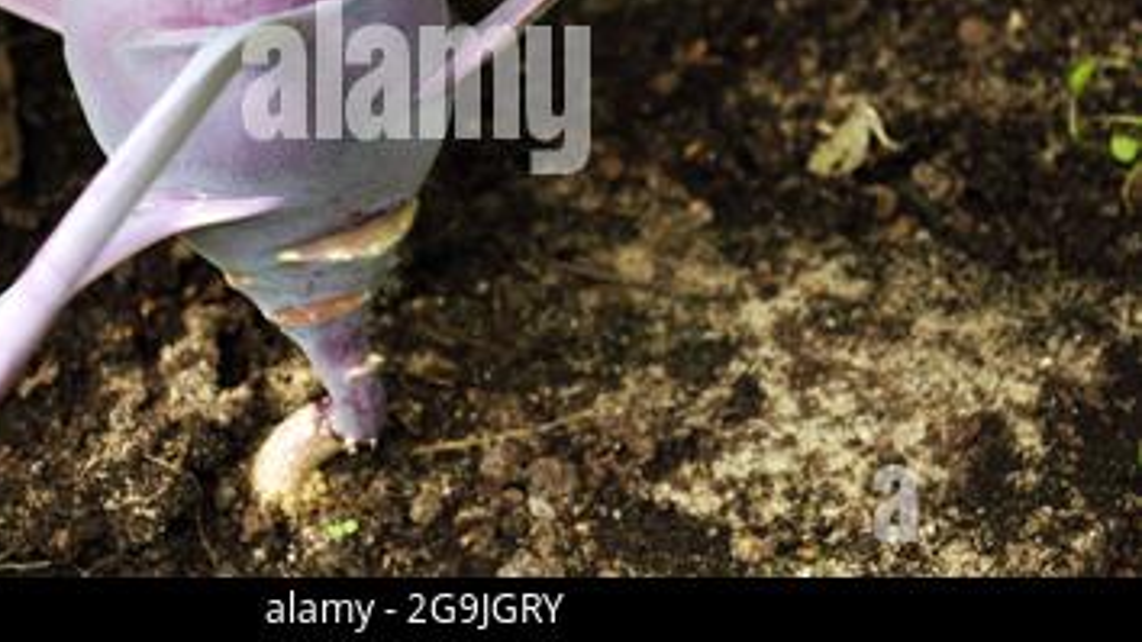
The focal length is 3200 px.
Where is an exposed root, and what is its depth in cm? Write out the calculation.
Location: (295, 456)
Opposite edges: (262, 504), (324, 404)
Size in pixels = sqrt((324 - 262)^2 + (504 - 404)^2) = 118 px
Real size ≈ 2.5 cm
Distance from the camera = focal length * real size / size in pixels = 3200 * 2.5 / 118 = 67.8 cm
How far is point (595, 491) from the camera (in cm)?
67.8
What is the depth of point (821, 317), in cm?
70.8
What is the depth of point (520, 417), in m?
0.693
